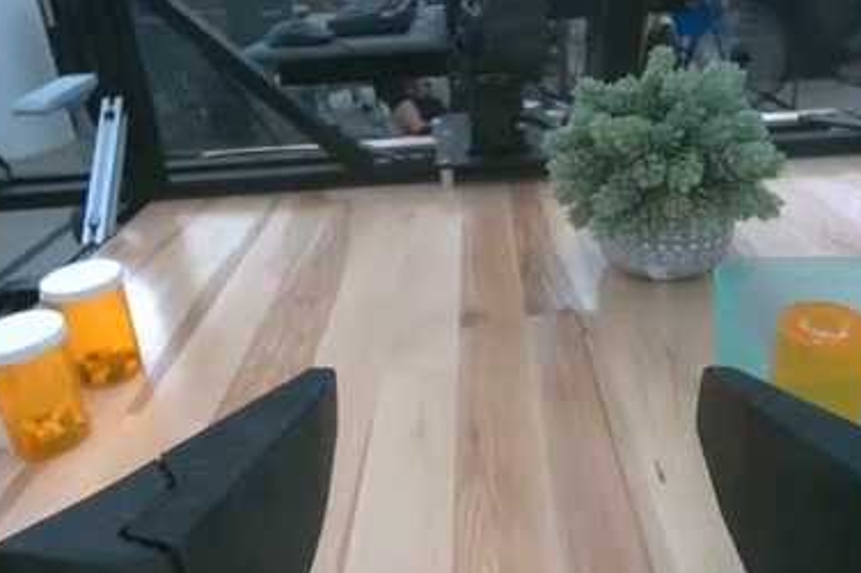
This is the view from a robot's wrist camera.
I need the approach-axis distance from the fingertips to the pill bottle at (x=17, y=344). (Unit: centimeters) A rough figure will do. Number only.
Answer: 22
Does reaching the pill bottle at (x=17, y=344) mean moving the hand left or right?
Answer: left
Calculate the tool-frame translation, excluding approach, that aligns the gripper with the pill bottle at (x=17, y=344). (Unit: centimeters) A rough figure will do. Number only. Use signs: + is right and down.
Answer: (-22, 10)
